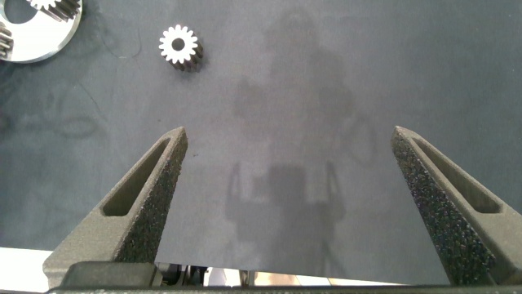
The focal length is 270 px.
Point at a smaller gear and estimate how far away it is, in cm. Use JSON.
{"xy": [182, 49], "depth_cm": 29.7}
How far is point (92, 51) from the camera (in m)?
0.313
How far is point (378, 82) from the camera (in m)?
0.301
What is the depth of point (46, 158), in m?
0.308
